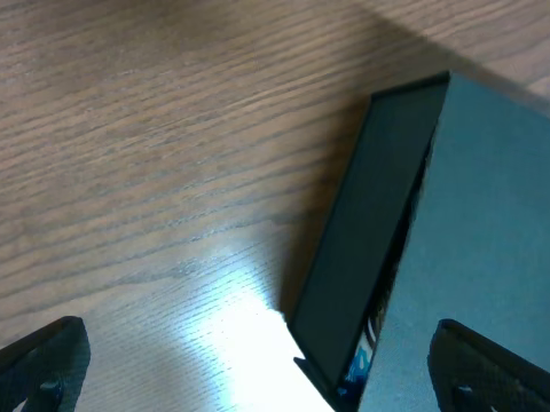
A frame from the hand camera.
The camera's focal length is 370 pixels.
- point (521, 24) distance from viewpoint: 29 centimeters
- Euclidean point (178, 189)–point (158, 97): 6 centimeters
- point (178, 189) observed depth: 24 centimeters
